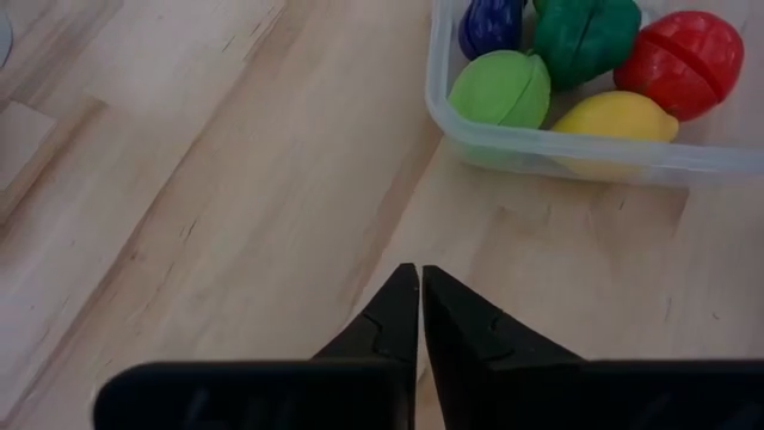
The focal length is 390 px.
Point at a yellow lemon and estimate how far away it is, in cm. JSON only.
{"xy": [616, 114], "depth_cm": 18.9}
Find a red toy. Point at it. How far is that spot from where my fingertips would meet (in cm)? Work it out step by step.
Where the fingertips would meet: pixel (420, 286), depth ≈ 11.0 cm
Red toy: pixel (681, 69), depth ≈ 18.5 cm
Forward = object depth - fingertip depth = 18.5 - 11.0 = 7.5 cm
Right of the fingertips ≈ 13.3 cm
Down from the fingertips ≈ -9.1 cm
Straight-line distance = sqrt(forward^2 + right^2 + down^2) = sqrt(7.5^2 + 13.3^2 + (-9.1)^2) = 17.8 cm
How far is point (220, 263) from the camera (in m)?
0.221
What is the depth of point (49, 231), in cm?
23.2
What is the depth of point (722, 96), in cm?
19.1
